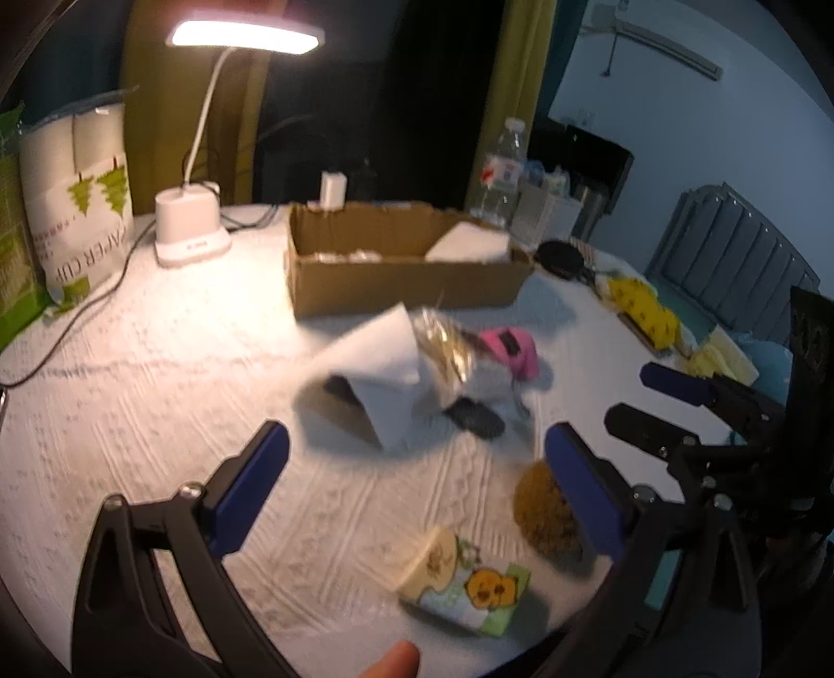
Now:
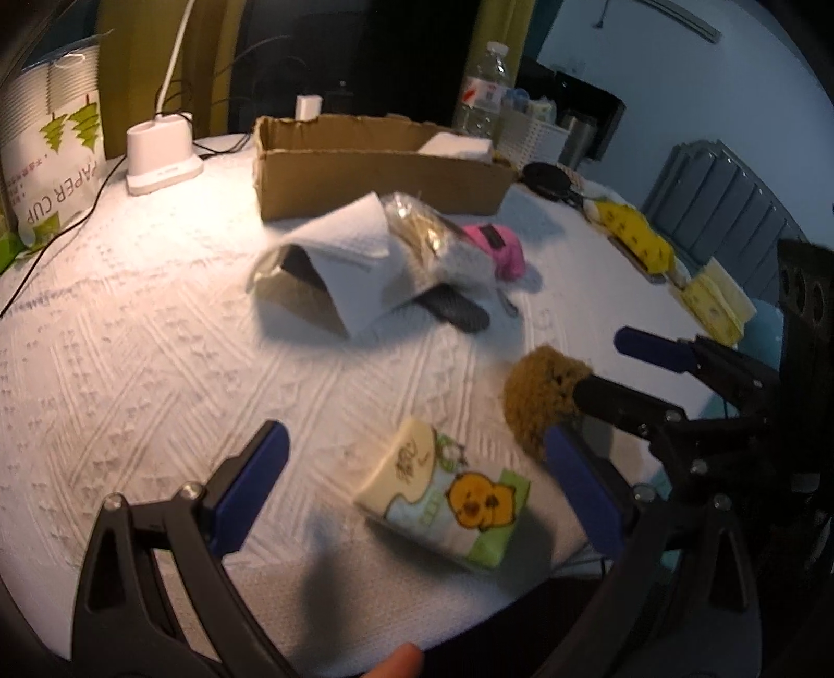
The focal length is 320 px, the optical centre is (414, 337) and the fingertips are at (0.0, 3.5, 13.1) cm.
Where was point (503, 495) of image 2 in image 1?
[508, 584]
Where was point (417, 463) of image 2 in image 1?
[443, 563]
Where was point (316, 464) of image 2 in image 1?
[360, 558]
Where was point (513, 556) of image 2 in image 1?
[514, 627]
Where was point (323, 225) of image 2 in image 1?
[360, 351]
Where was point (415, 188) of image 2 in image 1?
[438, 288]
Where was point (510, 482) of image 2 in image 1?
[514, 573]
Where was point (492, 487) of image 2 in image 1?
[500, 579]
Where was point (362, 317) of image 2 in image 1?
[394, 432]
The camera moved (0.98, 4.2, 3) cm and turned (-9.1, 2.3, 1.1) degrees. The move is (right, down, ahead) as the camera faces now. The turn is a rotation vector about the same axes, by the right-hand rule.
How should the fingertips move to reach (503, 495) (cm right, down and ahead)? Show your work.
Match in image 1: (508, 584)
Lens distortion: too large to triangulate
Estimated depth: about 11.6 cm
Right of the camera: about 3.7 cm
Down from the camera: about 6.5 cm
From the fingertips = (right, down, depth) - fingertips = (3.7, 6.5, 11.6) - (0.0, 3.5, 13.1) = (3.7, 3.0, -1.5) cm
Would closing now pinch that exact spot? no
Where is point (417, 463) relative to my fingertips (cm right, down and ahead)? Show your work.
Match in image 1: (443, 563)
Lens distortion: too large to triangulate
Estimated depth: about 11.9 cm
Right of the camera: about 0.1 cm
Down from the camera: about 5.0 cm
From the fingertips = (right, down, depth) - fingertips = (0.1, 5.0, 11.9) - (0.0, 3.5, 13.1) = (0.1, 1.5, -1.2) cm
Would closing now pinch that exact spot? maybe
